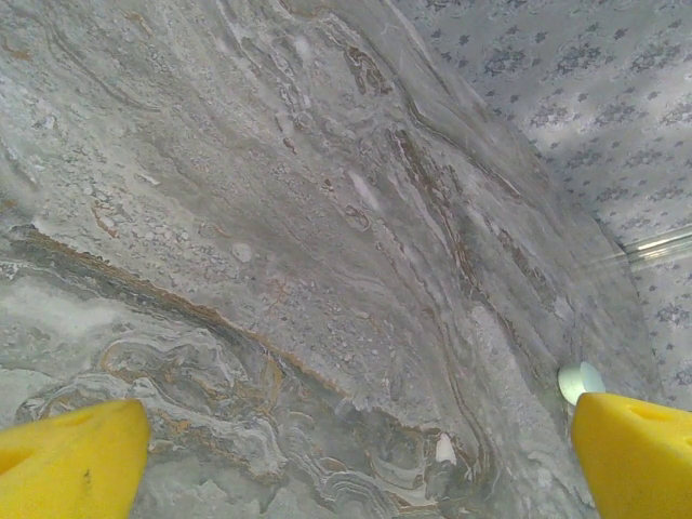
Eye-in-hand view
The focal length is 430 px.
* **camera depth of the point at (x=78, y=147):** 6.8 inches
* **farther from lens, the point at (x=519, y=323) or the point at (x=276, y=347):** the point at (x=519, y=323)
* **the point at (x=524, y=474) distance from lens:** 12.8 inches
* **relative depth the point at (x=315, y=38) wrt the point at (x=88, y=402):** 6.6 inches
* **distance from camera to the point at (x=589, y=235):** 26.1 inches
